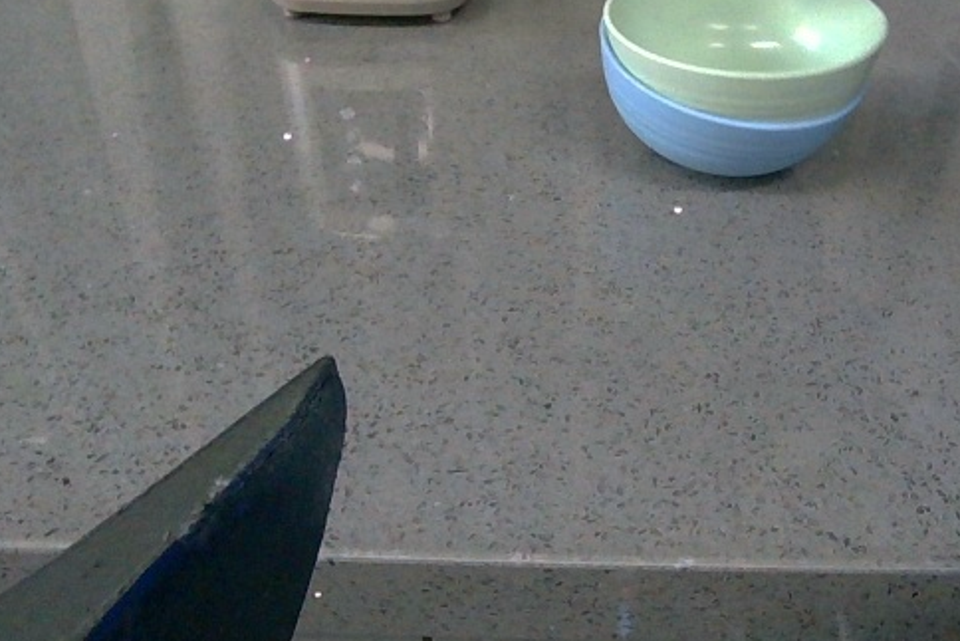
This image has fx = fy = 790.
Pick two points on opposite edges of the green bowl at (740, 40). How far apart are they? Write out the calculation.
Physical size ~ 13.1 cm
Opposite edges: (606, 26), (878, 53)
Size in the image = sqrt((878 - 606)**2 + (53 - 26)**2) = 273 px
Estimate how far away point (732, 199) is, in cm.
38.8
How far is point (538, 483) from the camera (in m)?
0.242
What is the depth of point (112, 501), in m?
0.229
